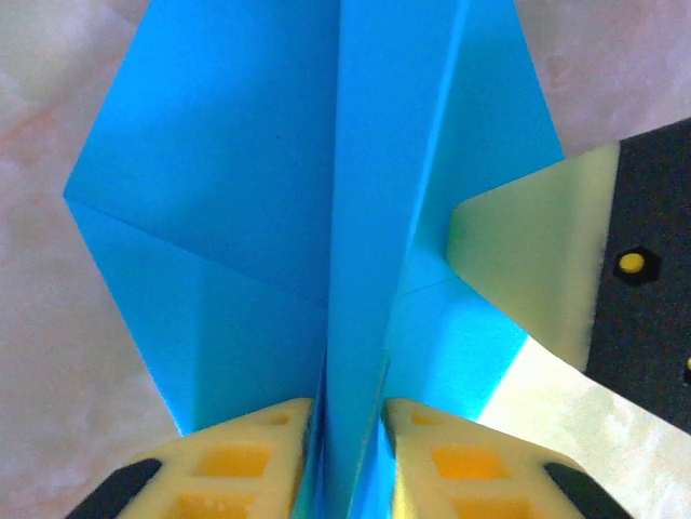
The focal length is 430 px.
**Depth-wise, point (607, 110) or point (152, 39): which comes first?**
point (152, 39)

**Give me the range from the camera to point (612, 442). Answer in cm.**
14.4 centimetres

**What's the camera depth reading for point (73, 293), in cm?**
7.7 centimetres

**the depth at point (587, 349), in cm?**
6.6 centimetres

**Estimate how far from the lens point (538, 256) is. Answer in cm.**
7.2 centimetres

